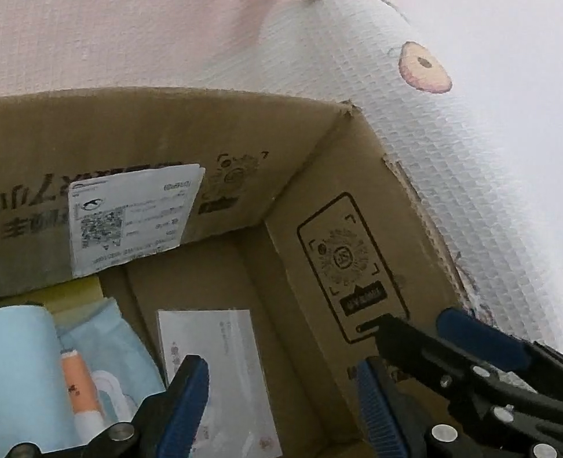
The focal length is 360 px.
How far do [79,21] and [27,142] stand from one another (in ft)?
0.772

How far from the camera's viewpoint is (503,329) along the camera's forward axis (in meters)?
0.222

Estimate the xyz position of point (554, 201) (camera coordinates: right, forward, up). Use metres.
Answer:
(0.257, 0.263, 0.035)

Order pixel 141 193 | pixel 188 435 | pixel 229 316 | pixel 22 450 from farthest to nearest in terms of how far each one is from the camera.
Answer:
pixel 229 316, pixel 141 193, pixel 188 435, pixel 22 450

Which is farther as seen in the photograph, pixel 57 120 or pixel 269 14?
pixel 269 14

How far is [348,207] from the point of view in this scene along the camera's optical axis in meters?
0.248

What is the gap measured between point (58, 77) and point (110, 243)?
22.2 centimetres

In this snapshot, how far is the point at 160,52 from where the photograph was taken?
0.333 metres

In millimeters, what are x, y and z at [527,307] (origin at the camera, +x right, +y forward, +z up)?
(189, 220, -54)

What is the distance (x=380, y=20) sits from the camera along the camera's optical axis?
0.943 feet

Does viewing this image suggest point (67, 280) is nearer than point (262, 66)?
Yes

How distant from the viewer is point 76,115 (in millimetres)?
124

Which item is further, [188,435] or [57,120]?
[57,120]

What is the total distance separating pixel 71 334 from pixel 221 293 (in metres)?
0.155

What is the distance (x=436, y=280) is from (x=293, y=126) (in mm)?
131

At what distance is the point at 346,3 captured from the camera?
291 mm

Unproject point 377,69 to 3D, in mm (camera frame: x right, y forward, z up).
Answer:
(84, 289, 144)

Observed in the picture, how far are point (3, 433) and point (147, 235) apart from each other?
0.152 m

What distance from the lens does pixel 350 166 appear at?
243 millimetres

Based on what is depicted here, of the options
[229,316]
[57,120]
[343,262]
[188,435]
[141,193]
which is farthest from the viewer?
[229,316]

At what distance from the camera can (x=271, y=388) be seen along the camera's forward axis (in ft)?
0.976

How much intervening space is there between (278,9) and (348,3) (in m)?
0.076

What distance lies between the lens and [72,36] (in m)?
0.265
